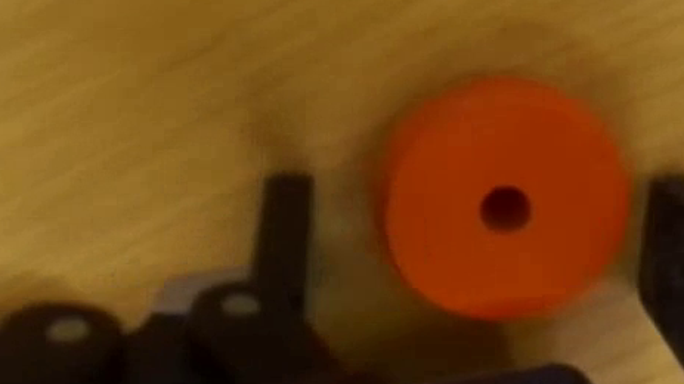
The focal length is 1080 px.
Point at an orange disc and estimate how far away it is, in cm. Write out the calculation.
Pixel: (508, 180)
Endpoints: (382, 182), (627, 216)
Size in the image = √((627 − 382)² + (216 − 182)²) = 247 px
Real size ≈ 3.6 cm
Distance from the camera = focal length × real size ÷ size in the image = 1080 × 3.6 ÷ 247 = 15.7 cm
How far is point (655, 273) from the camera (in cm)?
16.1
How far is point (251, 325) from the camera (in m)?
0.12
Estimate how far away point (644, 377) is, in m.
0.18
